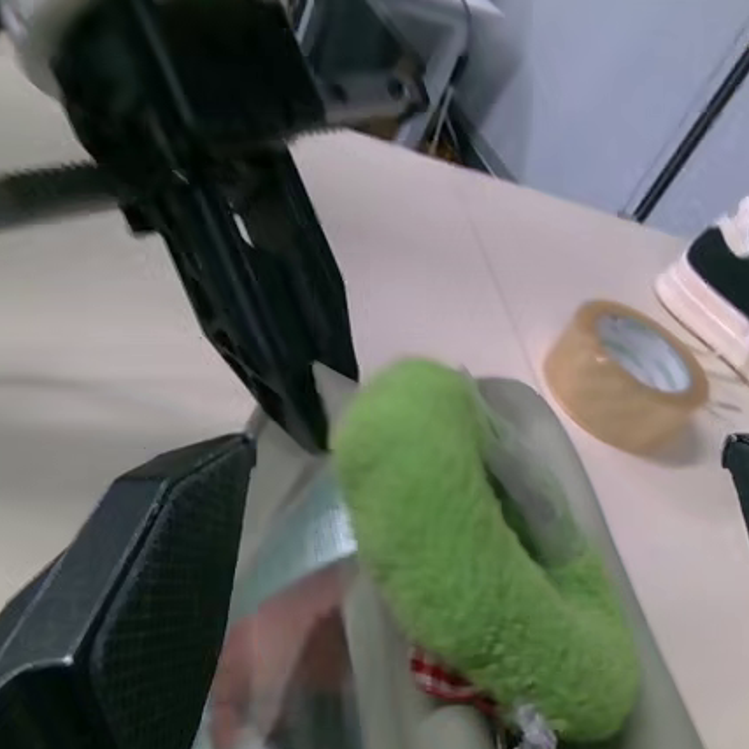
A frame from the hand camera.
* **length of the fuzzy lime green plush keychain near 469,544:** 6.2 cm
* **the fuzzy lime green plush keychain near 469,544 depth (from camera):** 9.2 cm
